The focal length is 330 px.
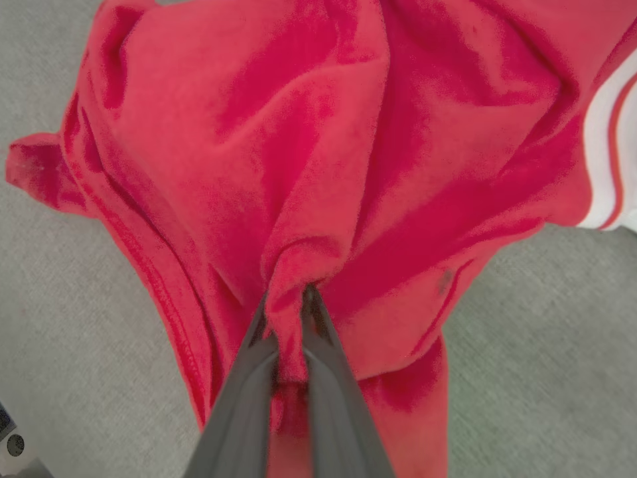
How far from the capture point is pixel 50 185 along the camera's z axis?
13.6 cm

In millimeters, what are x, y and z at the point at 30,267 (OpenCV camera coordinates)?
(-150, 15, 154)

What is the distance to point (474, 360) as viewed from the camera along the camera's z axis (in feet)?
0.471

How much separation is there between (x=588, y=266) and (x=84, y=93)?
0.723ft

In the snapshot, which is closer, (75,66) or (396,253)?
(396,253)

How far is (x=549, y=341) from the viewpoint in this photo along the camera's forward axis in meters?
0.144

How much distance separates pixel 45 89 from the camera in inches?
6.18

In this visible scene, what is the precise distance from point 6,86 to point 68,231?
0.093 metres

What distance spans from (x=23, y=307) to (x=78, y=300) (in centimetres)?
3.5

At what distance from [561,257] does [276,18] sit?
14.8cm

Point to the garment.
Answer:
[255,133]

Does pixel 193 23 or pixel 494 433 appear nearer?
pixel 193 23

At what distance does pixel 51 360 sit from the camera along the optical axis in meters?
0.153

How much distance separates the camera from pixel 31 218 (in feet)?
0.508

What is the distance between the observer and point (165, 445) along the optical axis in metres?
0.147

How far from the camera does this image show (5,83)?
15.9cm

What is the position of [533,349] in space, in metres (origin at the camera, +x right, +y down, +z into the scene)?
(0.088, 0.045, 0.144)

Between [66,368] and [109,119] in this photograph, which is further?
[66,368]
